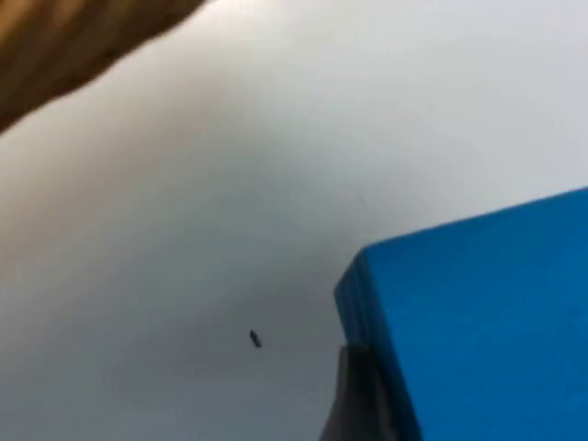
How far back from the lens is the cube located at (x=478, y=322)?
A: 38 millimetres B: 160 millimetres C: 99 millimetres D: 61 millimetres
-> C
How far away from the viewer does point (x=250, y=245) sit?
A: 1909 millimetres B: 466 millimetres C: 943 millimetres D: 230 millimetres
-> D
Estimate how far from the lens point (x=400, y=151) is.
A: 244 millimetres B: 118 millimetres
-> A
Determine the distance from the cube located at (x=478, y=322) to point (x=23, y=270).
A: 43 millimetres B: 70 millimetres C: 114 millimetres D: 186 millimetres
-> D
